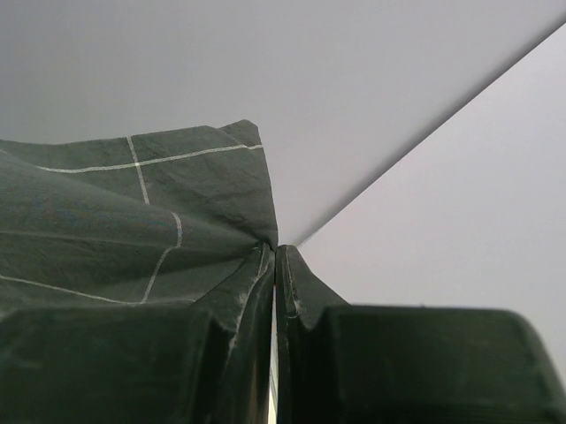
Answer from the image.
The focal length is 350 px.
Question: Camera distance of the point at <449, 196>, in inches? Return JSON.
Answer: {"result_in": 15.2}

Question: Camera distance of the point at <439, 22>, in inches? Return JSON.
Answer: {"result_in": 12.2}

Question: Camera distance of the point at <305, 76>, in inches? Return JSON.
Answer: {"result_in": 12.7}

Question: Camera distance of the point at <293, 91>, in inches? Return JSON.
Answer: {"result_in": 13.1}

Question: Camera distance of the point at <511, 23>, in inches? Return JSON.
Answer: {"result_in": 12.9}

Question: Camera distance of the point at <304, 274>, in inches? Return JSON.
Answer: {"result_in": 4.1}

